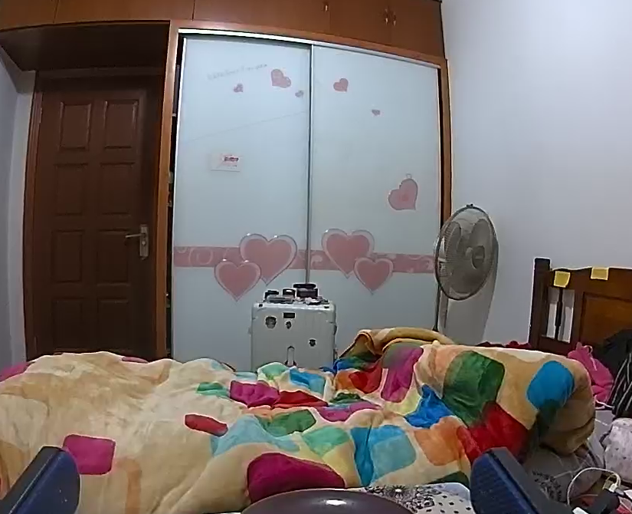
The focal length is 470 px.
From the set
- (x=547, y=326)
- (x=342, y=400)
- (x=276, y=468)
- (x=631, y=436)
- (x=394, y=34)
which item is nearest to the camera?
(x=276, y=468)

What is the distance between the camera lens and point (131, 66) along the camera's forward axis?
2.66m

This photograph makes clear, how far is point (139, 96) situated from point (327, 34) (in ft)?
3.99

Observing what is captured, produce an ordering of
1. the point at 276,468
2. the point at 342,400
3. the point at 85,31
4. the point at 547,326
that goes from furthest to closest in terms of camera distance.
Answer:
the point at 85,31, the point at 547,326, the point at 342,400, the point at 276,468

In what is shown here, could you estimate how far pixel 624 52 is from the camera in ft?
4.37

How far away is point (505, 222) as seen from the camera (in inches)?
82.85

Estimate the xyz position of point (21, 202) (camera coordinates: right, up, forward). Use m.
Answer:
(-1.798, 0.393, 2.499)

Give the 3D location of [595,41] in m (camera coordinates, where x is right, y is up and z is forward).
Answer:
(1.099, 0.871, 1.469)

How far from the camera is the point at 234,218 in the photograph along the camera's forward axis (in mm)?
2297

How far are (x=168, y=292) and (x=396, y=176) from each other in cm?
133.2

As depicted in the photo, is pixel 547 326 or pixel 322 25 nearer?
pixel 547 326

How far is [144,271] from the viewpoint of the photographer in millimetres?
2704

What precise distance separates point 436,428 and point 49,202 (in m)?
2.63

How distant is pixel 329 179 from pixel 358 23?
937 millimetres

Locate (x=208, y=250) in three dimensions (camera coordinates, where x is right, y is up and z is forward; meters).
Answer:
(-0.521, 0.037, 2.263)

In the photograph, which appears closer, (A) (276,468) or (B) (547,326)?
(A) (276,468)

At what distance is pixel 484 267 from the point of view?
6.808ft

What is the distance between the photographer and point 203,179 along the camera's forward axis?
7.395 ft

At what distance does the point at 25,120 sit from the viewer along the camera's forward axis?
2.49 meters

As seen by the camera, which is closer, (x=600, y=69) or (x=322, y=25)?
(x=600, y=69)

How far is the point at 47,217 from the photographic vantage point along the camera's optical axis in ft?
8.38

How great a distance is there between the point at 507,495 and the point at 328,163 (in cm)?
238.0

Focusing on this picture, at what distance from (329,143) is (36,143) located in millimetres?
1806
